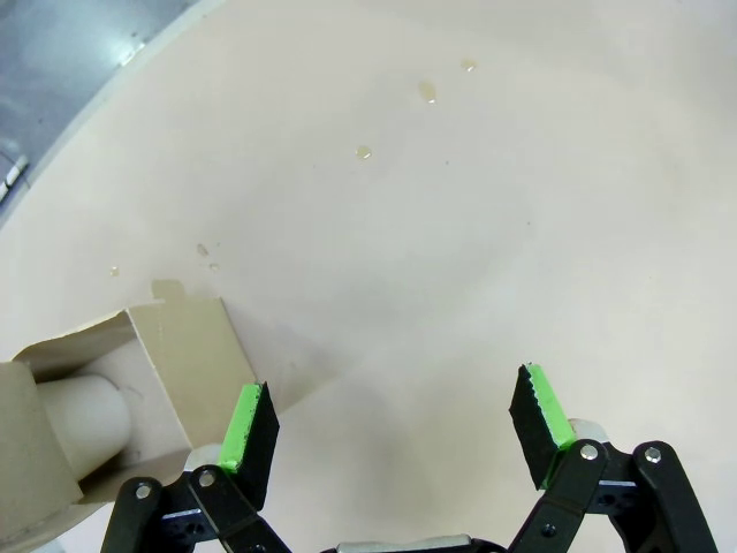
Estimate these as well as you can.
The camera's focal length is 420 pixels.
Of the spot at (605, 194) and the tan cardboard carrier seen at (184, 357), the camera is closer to the tan cardboard carrier seen at (184, 357).
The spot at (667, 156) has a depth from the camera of 8.5 inches.
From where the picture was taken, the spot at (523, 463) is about 8.7 inches away.
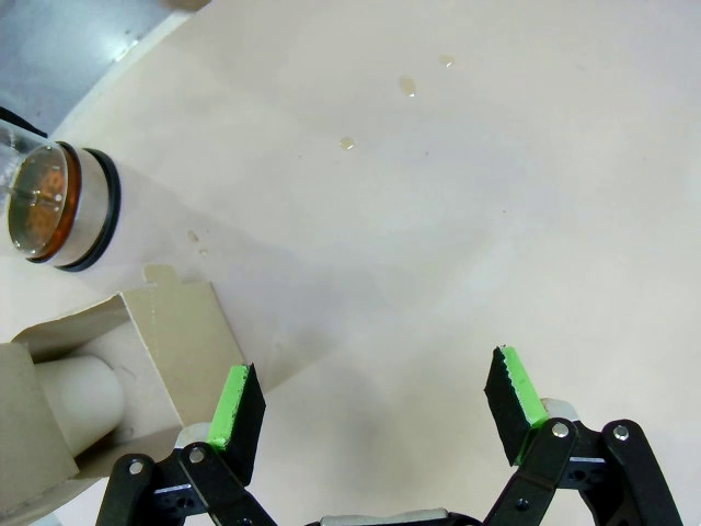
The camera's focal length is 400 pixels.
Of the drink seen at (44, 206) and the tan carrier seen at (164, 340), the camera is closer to the tan carrier.
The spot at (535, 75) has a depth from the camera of 8.9 inches.
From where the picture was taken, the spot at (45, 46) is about 58.0 inches away.
